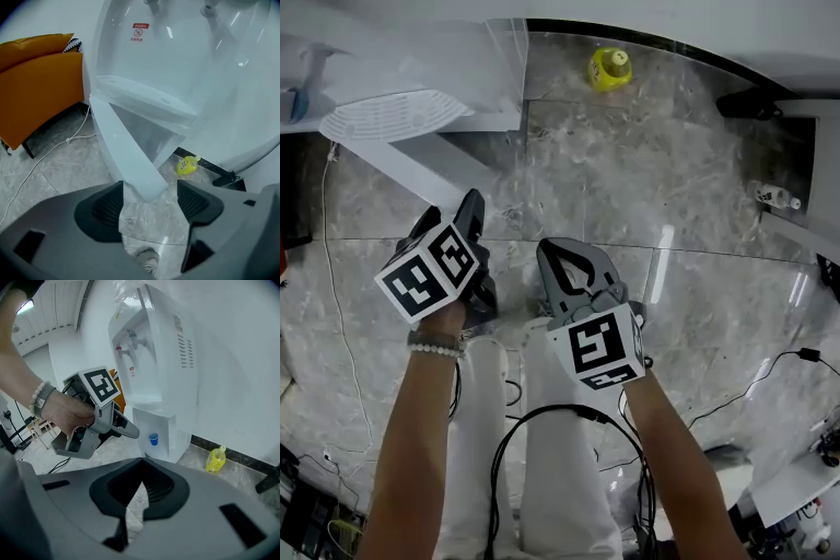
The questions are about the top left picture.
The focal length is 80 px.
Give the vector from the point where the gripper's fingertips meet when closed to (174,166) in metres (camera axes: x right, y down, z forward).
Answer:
(0.233, 0.141, 0.453)

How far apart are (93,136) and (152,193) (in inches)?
24.56

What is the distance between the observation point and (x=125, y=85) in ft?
0.45

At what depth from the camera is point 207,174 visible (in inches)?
21.86

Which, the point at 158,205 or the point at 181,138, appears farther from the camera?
the point at 158,205

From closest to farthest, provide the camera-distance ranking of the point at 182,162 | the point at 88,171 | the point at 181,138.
the point at 181,138 → the point at 88,171 → the point at 182,162

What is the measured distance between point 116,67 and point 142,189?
0.24 metres

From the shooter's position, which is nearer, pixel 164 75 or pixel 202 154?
pixel 164 75

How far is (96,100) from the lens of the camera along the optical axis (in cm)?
19.3

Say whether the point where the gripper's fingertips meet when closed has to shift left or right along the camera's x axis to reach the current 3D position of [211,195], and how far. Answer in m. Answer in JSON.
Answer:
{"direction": "right", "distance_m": 0.029}

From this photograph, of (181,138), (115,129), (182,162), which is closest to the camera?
(115,129)

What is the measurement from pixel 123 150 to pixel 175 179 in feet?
1.72

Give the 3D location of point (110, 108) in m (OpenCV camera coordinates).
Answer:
(-0.068, -0.072, 0.177)

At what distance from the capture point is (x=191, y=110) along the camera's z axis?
0.433 ft

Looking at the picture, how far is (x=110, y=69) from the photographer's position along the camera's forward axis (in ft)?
0.53

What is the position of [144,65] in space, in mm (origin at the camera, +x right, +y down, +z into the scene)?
(5, -150, 134)

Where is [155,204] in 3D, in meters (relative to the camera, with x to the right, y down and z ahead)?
(0.077, 0.355, 0.379)

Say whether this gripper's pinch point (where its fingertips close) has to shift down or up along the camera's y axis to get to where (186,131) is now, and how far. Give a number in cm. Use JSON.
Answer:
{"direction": "up", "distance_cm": 7.2}

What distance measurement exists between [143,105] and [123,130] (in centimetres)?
5.8

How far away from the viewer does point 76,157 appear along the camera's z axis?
45.6 centimetres

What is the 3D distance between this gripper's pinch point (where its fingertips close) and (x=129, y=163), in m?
0.04

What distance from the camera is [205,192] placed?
0.150 feet

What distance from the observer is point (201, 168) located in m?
0.58

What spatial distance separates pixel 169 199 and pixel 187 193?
0.47 meters

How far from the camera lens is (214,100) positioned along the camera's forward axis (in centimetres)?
9.9

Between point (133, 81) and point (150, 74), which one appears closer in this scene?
point (150, 74)

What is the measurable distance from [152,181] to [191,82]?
0.597 feet
